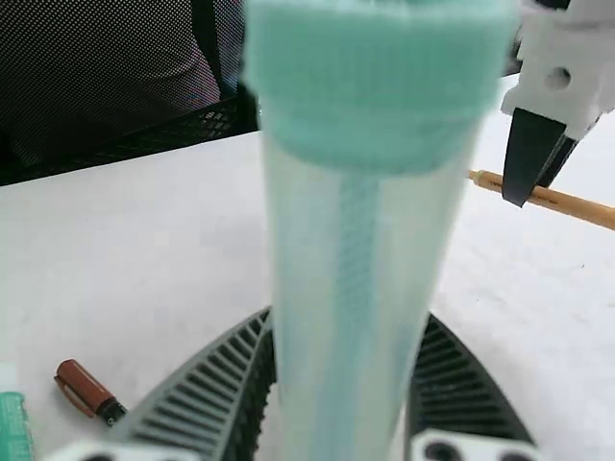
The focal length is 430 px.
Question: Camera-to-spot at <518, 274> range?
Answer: 31.8cm

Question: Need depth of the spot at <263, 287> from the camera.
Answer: 29.6cm

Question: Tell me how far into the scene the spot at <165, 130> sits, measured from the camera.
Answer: 68.1cm

